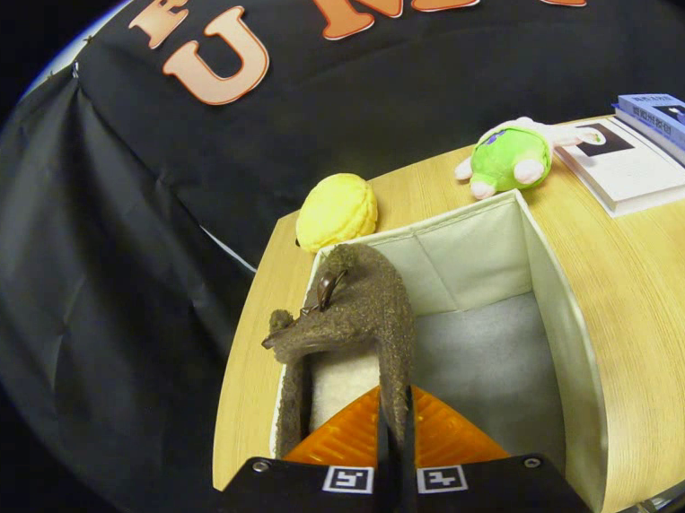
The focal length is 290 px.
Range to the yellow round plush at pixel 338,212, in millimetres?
483
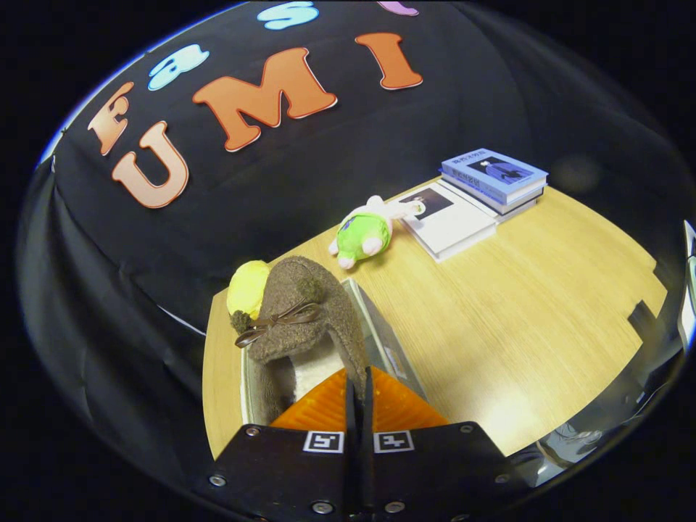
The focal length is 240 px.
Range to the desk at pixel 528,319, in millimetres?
294
